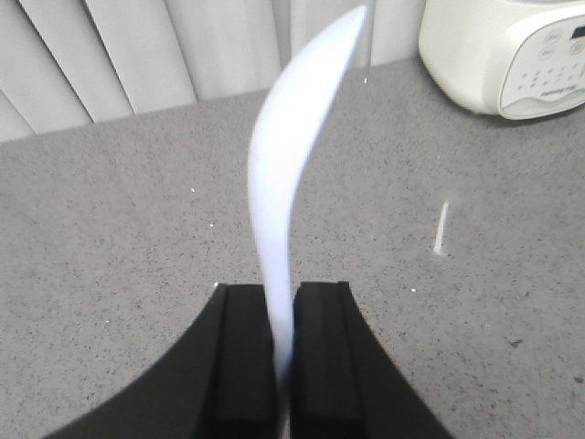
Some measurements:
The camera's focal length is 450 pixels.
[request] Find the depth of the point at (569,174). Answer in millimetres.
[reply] 529 mm, roughly.
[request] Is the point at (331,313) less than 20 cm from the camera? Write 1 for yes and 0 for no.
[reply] 1
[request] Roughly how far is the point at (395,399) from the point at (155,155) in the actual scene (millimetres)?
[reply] The distance is about 582 mm.
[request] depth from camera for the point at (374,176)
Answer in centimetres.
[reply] 55.9 cm from the camera.
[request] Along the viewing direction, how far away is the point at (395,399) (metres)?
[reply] It's about 0.076 m away.
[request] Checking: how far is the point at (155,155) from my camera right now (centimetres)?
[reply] Roughly 61.8 cm.
